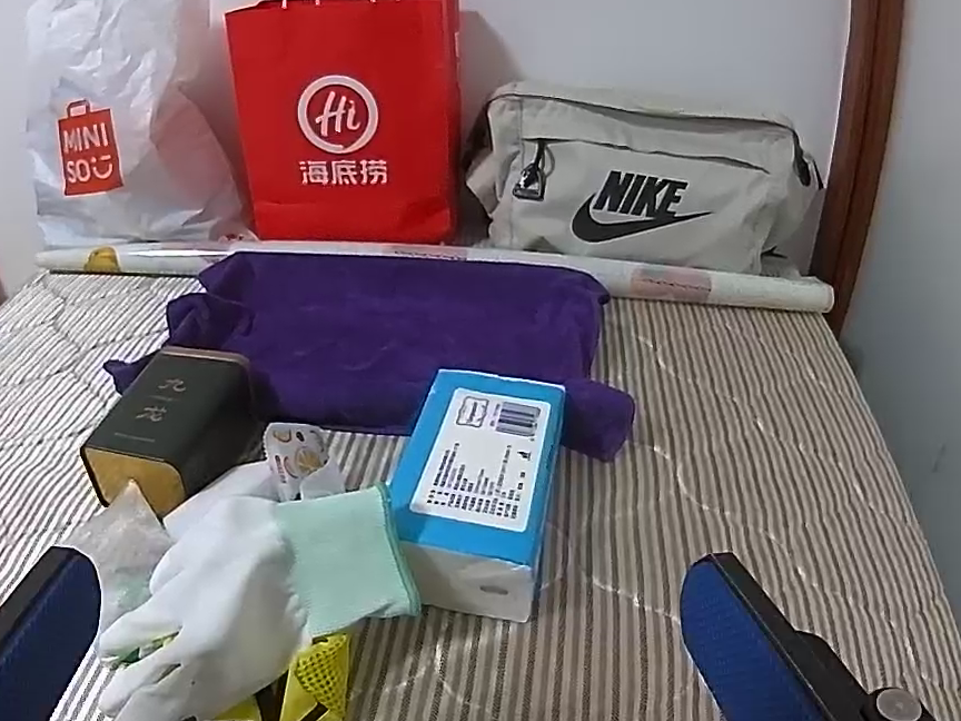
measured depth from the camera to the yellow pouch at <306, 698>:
30.7 centimetres
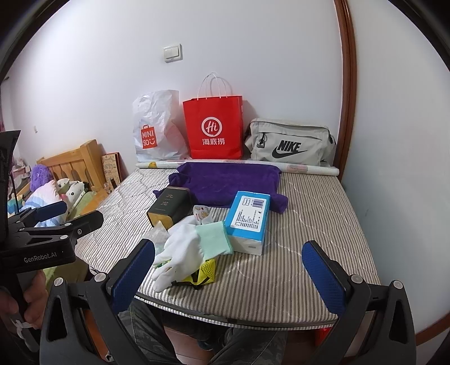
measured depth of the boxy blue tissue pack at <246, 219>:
37.4 centimetres
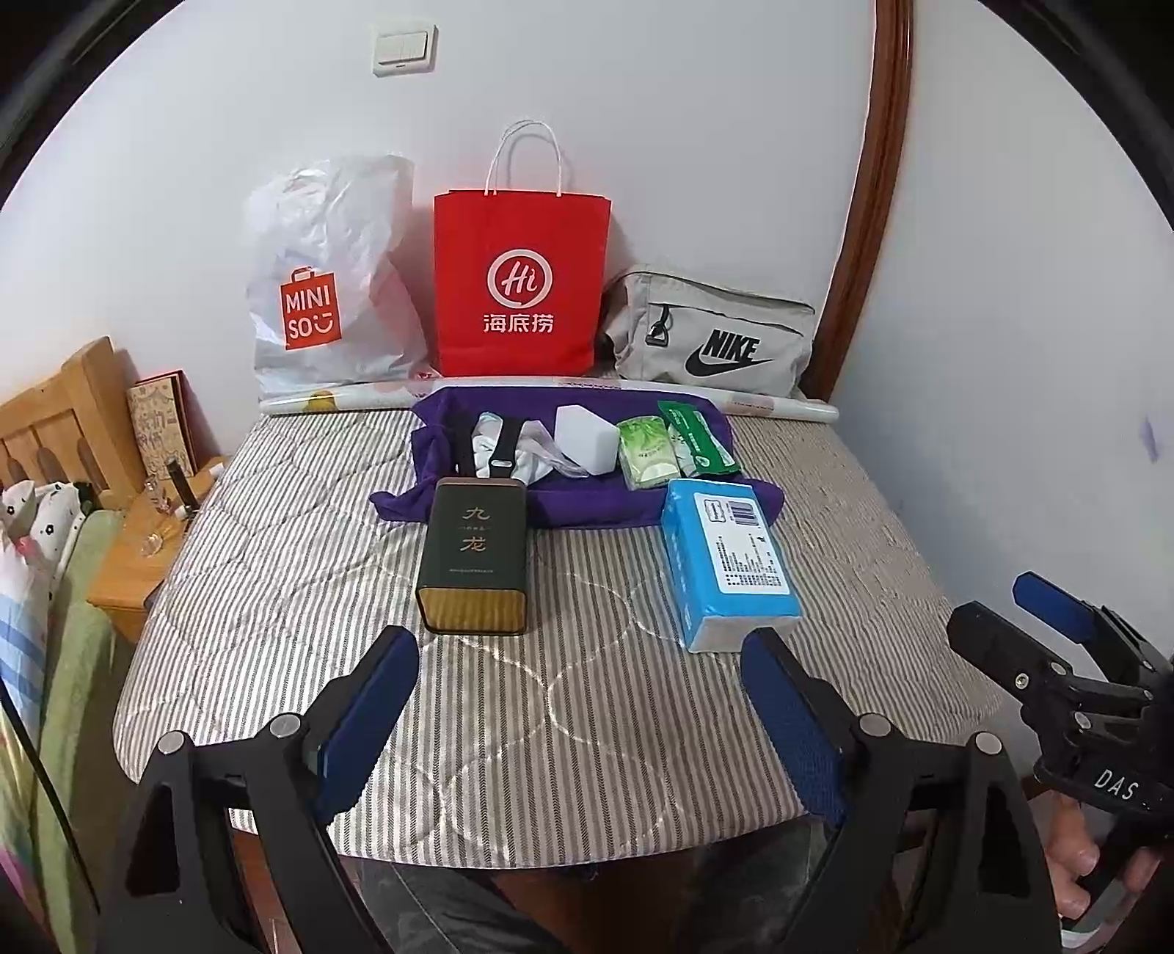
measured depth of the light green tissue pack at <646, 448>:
45.9 centimetres
